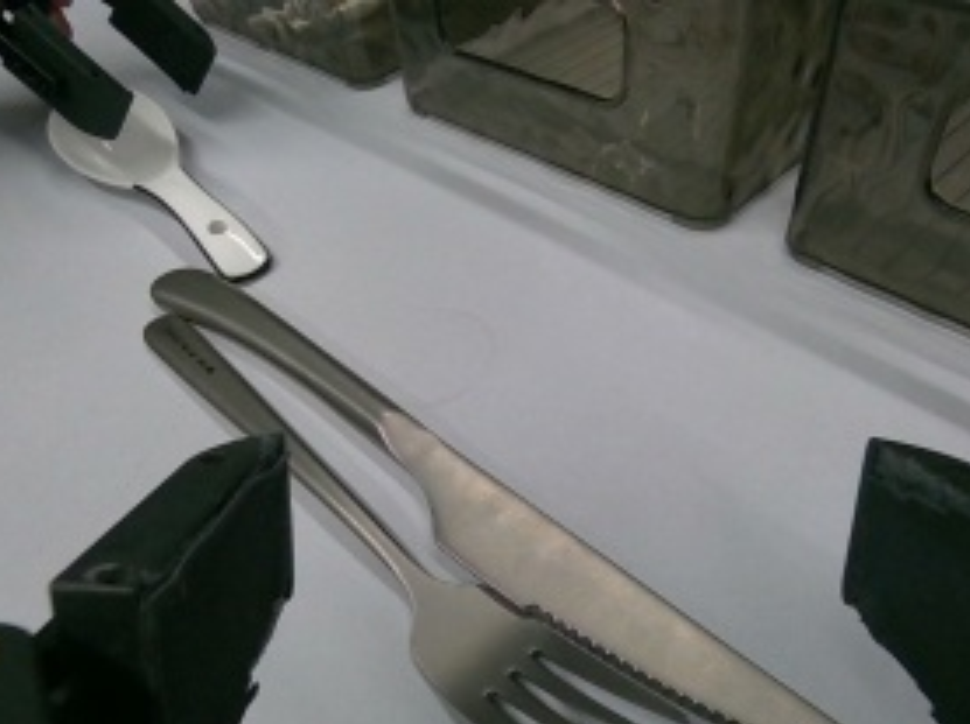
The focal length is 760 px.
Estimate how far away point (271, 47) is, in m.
0.362
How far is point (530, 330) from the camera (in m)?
0.212
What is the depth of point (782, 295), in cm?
21.2
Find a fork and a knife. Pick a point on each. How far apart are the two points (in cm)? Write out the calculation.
Fork: at (485, 652), depth ≈ 14.8 cm
Knife: at (502, 536), depth ≈ 16.6 cm
Offset across the image ≈ 2.0 cm
Depth offset = 16.6 - 14.8 = 1.8 cm
Distance = sqrt(offset across the image^2 + depth offset^2) = sqrt(2.0^2 + 1.8^2) = 2.7 cm
